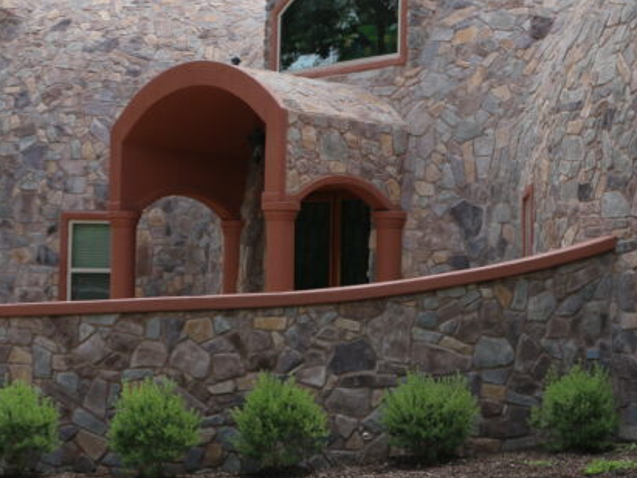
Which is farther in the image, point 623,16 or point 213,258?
point 213,258

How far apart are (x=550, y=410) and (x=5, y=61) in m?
15.3

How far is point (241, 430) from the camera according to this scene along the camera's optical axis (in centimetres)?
1101

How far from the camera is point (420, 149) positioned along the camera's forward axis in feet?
57.7

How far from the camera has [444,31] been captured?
710 inches

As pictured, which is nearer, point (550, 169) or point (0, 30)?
point (550, 169)

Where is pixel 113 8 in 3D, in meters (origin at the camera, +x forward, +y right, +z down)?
(24.45, -3.95, -4.48)

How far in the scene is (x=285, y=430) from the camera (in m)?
10.9

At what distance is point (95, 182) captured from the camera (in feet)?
72.7

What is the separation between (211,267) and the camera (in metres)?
21.7

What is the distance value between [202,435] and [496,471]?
2901mm

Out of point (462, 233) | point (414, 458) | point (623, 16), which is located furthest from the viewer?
point (462, 233)

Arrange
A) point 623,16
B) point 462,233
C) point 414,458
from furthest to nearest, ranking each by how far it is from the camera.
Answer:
1. point 462,233
2. point 623,16
3. point 414,458

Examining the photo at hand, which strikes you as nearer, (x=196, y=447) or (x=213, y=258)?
(x=196, y=447)

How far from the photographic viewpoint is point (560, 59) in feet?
49.4

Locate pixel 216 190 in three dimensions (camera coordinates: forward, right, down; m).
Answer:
(19.54, -1.56, -0.77)

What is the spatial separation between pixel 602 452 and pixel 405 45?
8.57 metres

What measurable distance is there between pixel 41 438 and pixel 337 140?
21.1ft

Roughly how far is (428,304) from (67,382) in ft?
11.7

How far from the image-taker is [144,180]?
1791 cm

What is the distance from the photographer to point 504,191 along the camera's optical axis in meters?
16.6

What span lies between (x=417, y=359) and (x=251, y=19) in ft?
46.4

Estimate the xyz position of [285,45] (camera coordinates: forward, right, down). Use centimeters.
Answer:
(1999, -52, -310)
